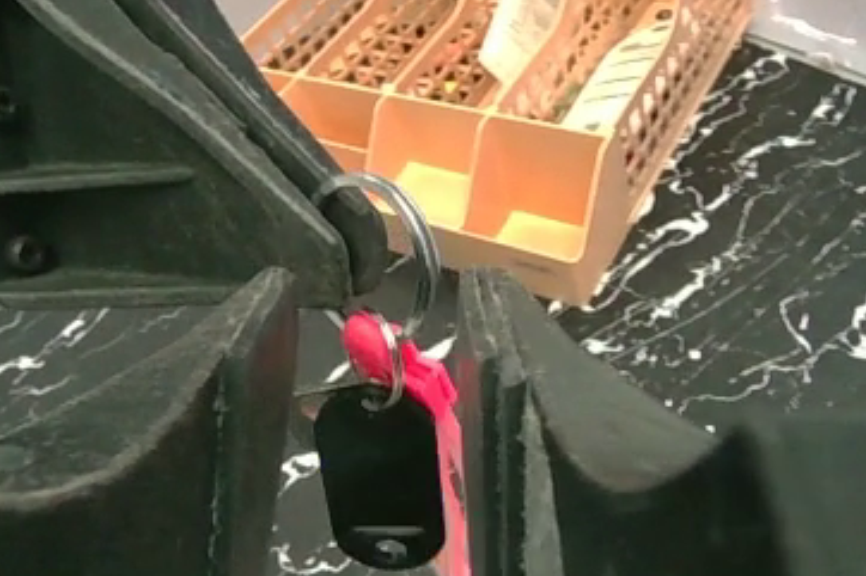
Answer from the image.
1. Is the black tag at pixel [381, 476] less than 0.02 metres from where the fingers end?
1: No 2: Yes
1
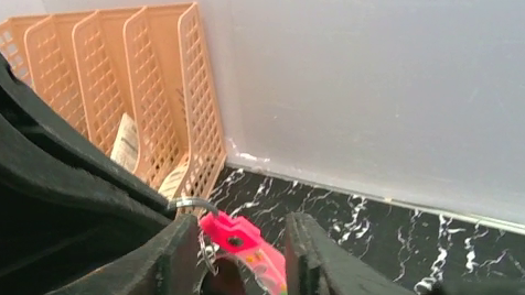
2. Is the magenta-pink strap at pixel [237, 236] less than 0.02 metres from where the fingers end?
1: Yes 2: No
2
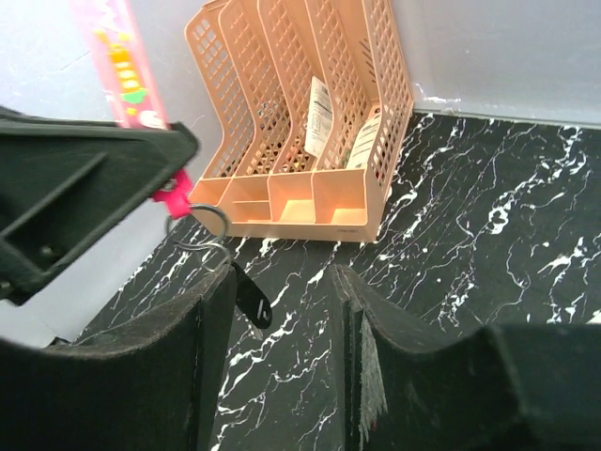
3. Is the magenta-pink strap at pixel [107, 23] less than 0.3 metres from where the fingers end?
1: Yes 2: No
1
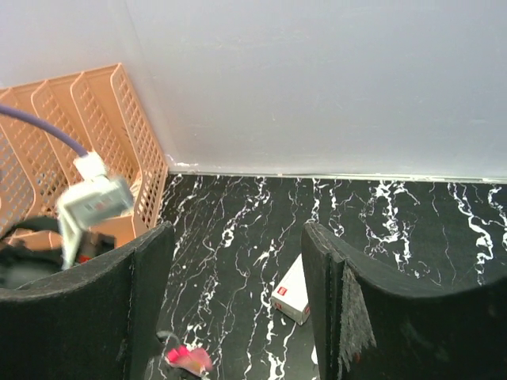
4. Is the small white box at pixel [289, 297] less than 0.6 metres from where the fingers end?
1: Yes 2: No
1
